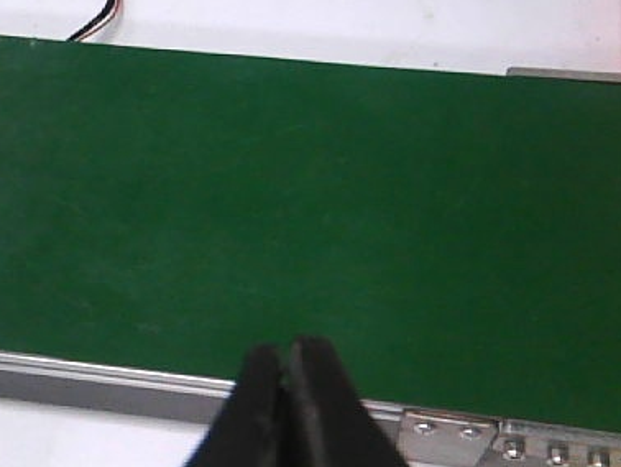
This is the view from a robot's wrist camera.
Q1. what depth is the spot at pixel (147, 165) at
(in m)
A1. 0.34 m.

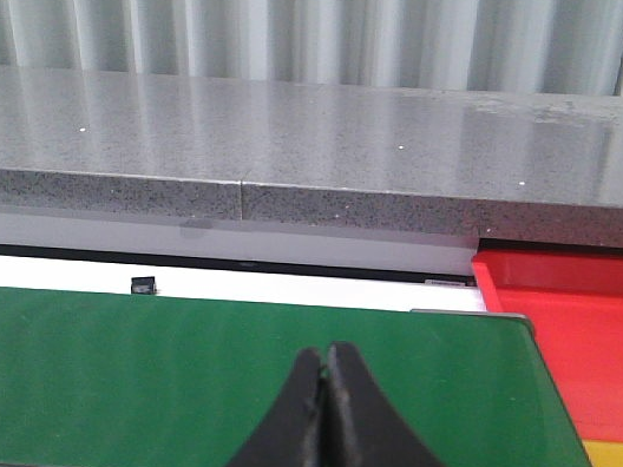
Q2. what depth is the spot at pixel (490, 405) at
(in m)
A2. 0.30 m.

